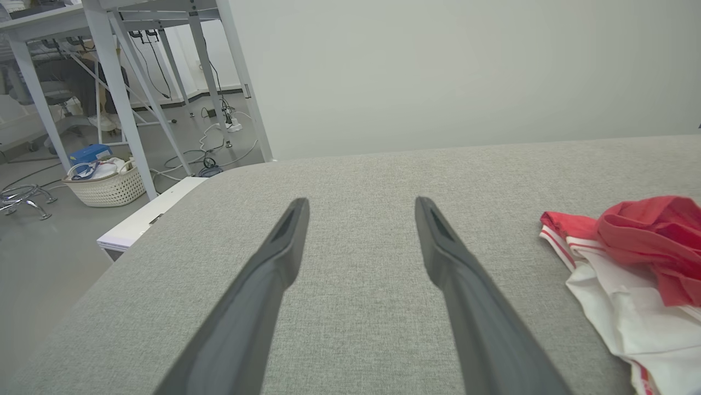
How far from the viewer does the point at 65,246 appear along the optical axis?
1024 millimetres

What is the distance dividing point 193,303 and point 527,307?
0.293m

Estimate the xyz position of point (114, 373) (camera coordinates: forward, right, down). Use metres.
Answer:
(0.203, -0.192, 0.151)

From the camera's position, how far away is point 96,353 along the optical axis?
21.9 cm

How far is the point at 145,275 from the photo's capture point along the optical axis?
29.3 centimetres

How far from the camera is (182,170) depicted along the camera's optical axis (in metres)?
1.451

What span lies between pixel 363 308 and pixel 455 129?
0.589m

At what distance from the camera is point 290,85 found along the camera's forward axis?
67.2 cm

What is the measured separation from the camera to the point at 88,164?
127.2 centimetres

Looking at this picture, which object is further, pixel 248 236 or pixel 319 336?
pixel 248 236

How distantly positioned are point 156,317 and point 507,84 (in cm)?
75.6

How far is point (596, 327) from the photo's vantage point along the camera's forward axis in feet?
0.602

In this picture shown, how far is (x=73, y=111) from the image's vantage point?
6.997 feet

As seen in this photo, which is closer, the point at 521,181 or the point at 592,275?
the point at 592,275

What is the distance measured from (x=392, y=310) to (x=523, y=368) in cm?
17.8

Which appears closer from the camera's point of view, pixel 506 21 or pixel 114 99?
pixel 506 21

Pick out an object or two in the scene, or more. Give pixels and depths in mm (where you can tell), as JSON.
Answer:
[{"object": "cream woven basket", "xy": [107, 186], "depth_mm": 1161}, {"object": "grey floor", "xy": [39, 286]}]

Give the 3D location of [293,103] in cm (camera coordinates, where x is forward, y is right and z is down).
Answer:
(69.9, -15.1, -22.0)
